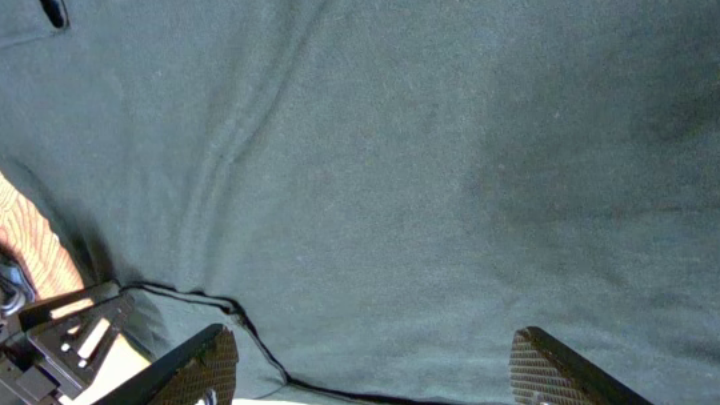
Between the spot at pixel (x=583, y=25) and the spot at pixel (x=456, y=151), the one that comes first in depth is the spot at pixel (x=583, y=25).
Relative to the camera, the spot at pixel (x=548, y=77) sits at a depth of 17.6 centimetres.
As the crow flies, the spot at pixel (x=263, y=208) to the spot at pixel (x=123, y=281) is 25.4 centimetres.
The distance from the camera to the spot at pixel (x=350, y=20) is 20.7 centimetres.
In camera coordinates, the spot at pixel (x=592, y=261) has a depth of 20.5 centimetres.
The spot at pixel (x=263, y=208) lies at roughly 30.1 centimetres from the camera.
